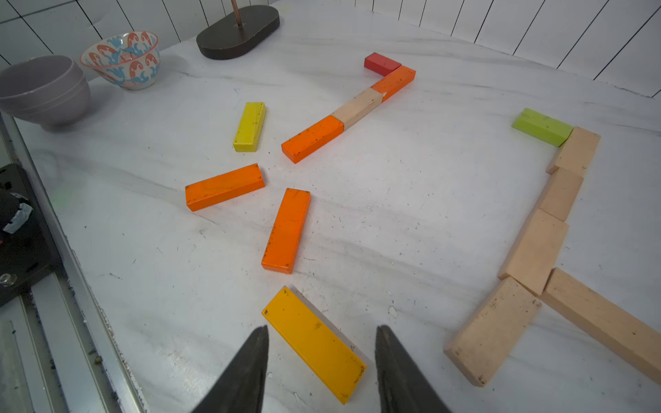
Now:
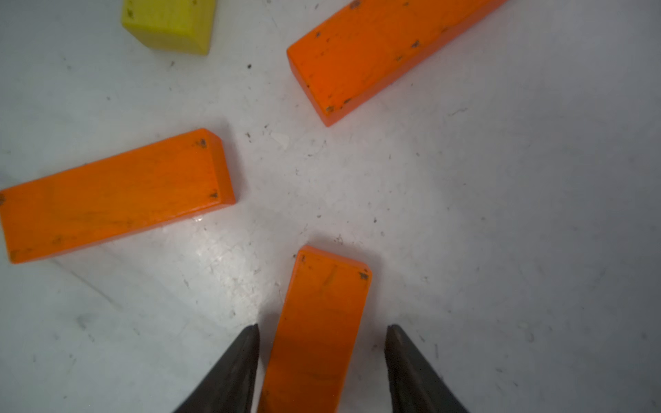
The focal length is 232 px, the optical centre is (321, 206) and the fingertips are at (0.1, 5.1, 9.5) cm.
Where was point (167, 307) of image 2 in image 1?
[237, 221]
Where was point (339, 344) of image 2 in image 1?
[300, 210]
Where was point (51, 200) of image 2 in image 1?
[204, 185]
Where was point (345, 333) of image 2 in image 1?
[302, 207]
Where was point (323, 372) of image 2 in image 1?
[294, 219]
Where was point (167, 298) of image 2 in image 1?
[237, 218]
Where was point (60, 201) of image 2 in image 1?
[207, 185]
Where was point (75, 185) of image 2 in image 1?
[213, 181]
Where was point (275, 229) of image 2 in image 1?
[278, 192]
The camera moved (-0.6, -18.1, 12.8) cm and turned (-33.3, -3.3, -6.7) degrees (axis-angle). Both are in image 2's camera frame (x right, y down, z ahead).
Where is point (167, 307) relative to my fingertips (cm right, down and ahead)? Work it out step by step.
Match in image 1: (237, 221)
Lens distortion: small
With the camera's turn undone = (237, 221) rotated by (33.3, 3.3, 6.7) degrees = (248, 64)
Shift in y = 64 - 307 = -243 px
Pixels from centre = 64 - 206 = -142 px
Depth = (focal length * move down - pixels from centre * move ahead) / shift = (232 * (-18.1) - (-142) * 12.8) / (-243) = (-4199.2 - (-1817.6)) / (-243) = -2381.6 / (-243) = 9.8 cm
Right of the camera: about -6.5 cm
Down from the camera: about 4.0 cm
From the fingertips = (right, down, depth) - fingertips = (-6.5, 4.0, 9.8) - (0.1, 5.1, 9.5) = (-6.6, -1.1, 0.3) cm
Between the fingers? no
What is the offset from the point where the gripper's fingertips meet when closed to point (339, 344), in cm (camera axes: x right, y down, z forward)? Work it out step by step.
Match in image 1: (300, 210)
Lens distortion: small
With the camera's turn undone = (300, 210) rotated by (33.3, 3.3, 6.7) degrees = (320, 58)
Shift in y = 58 - 344 = -286 px
Pixels from centre = 58 - 206 = -148 px
Depth = (focal length * move down - pixels from centre * move ahead) / shift = (232 * (-18.1) - (-148) * 12.8) / (-286) = (-4199.2 - (-1894.4)) / (-286) = -2304.8 / (-286) = 8.1 cm
Right of the camera: about 0.6 cm
Down from the camera: about 4.5 cm
From the fingertips = (right, down, depth) - fingertips = (0.6, 4.5, 8.1) - (0.1, 5.1, 9.5) = (0.5, -0.6, -1.4) cm
Between the fingers? maybe
